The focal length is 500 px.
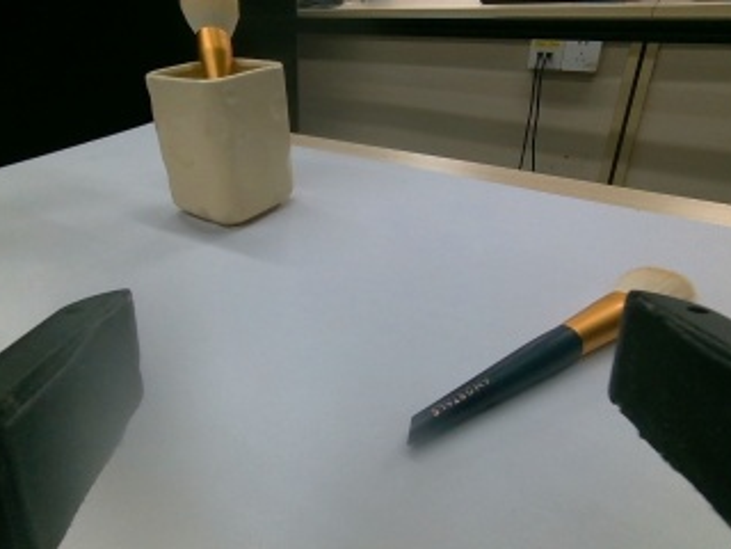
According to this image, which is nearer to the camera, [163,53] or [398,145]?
[163,53]

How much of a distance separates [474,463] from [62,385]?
0.539 feet

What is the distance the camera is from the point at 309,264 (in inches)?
12.82

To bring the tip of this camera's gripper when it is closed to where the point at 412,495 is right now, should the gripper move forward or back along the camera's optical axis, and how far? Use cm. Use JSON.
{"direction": "forward", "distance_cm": 6.9}

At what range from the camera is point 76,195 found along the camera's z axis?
44.1cm

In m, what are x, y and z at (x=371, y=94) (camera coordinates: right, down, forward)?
(0.016, -0.585, 1.621)

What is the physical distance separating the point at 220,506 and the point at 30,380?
13.9 cm

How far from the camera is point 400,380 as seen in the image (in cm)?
23.2

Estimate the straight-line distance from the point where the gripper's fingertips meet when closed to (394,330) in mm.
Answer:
155

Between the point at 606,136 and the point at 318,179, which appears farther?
the point at 606,136

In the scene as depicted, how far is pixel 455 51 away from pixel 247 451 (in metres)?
1.458

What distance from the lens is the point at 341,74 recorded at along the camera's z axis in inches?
64.38

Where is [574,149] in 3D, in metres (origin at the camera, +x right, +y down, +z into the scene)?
(0.577, -0.346, 1.416)

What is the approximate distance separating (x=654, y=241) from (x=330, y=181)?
256mm

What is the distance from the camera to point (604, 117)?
53.09 inches

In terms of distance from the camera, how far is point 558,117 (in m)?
1.393

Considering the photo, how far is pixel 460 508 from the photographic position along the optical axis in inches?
6.99

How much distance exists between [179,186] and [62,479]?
1.119 ft

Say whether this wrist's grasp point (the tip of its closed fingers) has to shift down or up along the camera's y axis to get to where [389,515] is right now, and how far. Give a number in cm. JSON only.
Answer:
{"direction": "down", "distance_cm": 7.8}

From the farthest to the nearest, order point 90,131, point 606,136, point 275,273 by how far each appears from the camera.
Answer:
point 606,136
point 90,131
point 275,273

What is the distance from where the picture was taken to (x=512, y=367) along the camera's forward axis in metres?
0.222

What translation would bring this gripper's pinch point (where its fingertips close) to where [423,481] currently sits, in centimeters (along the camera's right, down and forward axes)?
(2.1, 7.1, 7.4)

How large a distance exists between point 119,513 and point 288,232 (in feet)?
0.746

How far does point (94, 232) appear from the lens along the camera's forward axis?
37.1 centimetres

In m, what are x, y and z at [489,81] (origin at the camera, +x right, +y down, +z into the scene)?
(0.350, -0.547, 1.429)

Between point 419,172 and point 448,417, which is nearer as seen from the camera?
point 448,417

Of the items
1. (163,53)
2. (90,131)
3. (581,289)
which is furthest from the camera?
(163,53)
